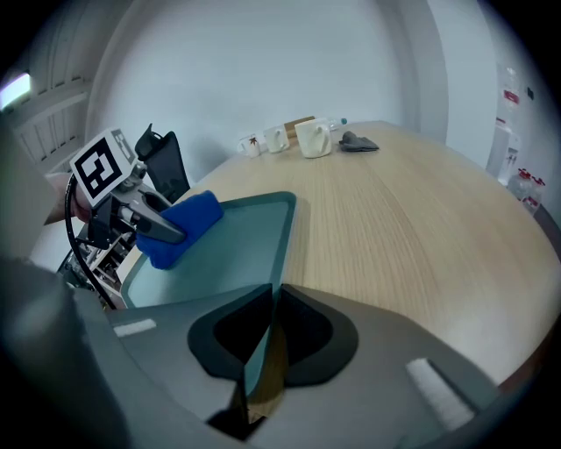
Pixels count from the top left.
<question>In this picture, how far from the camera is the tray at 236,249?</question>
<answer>about 15.5 cm</answer>
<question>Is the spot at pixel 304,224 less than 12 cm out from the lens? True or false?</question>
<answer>false</answer>
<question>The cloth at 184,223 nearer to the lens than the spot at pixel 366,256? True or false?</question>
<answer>false</answer>
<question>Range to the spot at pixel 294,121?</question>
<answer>about 65.8 cm</answer>
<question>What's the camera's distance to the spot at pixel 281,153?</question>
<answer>about 44.3 cm</answer>
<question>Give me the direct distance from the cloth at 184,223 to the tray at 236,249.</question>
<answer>about 10.3 cm</answer>
